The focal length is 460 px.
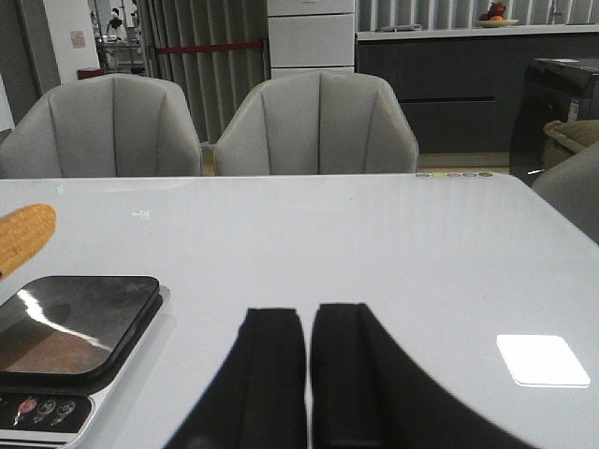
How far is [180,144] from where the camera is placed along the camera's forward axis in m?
1.096

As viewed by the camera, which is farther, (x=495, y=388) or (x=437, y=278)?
(x=437, y=278)

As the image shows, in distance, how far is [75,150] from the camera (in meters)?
1.180

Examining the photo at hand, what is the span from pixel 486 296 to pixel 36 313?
0.435 meters

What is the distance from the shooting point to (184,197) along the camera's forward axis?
0.800 meters

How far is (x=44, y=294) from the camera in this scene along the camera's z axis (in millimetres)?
446

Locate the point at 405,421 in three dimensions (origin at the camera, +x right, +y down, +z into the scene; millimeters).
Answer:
(17, 32, 72)

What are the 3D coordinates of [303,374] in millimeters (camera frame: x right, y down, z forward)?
(1, 32, 93)

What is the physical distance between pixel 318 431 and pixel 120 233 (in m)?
0.644

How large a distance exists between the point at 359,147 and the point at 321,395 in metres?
1.062

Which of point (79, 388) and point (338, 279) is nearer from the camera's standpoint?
point (79, 388)

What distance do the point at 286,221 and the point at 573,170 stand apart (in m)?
0.447

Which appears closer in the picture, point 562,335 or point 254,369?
point 254,369

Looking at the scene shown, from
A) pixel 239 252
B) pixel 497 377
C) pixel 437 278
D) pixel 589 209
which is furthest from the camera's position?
pixel 589 209

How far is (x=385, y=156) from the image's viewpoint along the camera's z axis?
3.484 feet

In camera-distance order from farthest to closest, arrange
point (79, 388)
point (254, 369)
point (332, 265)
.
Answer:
point (332, 265) > point (79, 388) > point (254, 369)

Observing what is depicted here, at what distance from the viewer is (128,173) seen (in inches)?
47.58

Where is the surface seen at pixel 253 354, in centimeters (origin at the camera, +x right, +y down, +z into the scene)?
(-0.9, 2.9, 9.5)

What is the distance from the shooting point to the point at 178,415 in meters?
0.346

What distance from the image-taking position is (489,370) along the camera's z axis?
381 millimetres

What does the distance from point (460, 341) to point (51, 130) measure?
1.108m

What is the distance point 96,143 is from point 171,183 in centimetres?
44.3

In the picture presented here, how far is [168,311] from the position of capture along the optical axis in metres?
0.477
